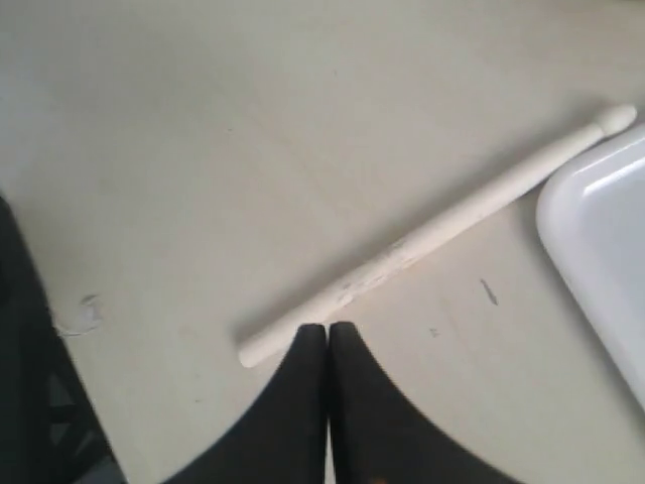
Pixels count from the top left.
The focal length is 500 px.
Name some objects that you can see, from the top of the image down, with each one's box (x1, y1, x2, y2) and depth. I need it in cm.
- white wooden drumstick: [239, 105, 636, 367]; 24.6 cm
- white plastic tray: [537, 125, 645, 407]; 23.2 cm

